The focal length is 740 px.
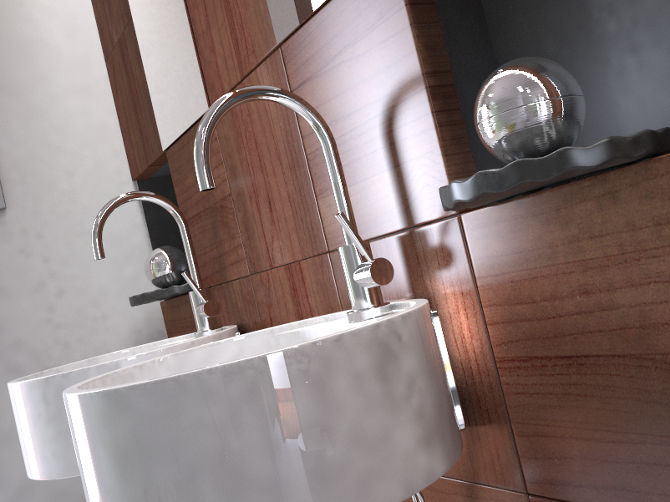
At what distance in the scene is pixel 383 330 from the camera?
710 millimetres

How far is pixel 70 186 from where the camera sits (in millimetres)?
1861

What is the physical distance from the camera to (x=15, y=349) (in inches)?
69.1

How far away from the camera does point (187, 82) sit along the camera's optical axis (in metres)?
1.45

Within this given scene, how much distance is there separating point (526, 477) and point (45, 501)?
4.33 ft

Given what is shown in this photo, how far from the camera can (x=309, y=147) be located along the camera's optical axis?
3.57ft

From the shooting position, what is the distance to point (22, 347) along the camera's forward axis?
176 cm

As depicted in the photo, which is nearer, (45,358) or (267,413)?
(267,413)

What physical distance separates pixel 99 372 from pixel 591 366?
806 mm

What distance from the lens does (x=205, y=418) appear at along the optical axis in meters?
0.65

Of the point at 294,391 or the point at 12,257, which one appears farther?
the point at 12,257

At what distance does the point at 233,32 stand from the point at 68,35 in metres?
0.86

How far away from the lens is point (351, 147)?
3.25 ft

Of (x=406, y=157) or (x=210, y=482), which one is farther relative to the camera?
(x=406, y=157)

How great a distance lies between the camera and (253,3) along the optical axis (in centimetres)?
115

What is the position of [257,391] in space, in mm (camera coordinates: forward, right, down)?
(654, -67, 123)

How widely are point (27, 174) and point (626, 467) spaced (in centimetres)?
157

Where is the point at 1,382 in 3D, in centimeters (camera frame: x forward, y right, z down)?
(173, -76, 30)

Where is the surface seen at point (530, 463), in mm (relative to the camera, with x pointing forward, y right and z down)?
(797, 212, 229)

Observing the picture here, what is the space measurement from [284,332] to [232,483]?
407mm

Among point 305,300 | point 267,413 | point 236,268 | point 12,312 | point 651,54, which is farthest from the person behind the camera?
point 12,312

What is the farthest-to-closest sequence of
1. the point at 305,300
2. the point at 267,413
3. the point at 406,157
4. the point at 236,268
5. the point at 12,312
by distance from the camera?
the point at 12,312
the point at 236,268
the point at 305,300
the point at 406,157
the point at 267,413

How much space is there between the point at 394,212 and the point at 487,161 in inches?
5.4
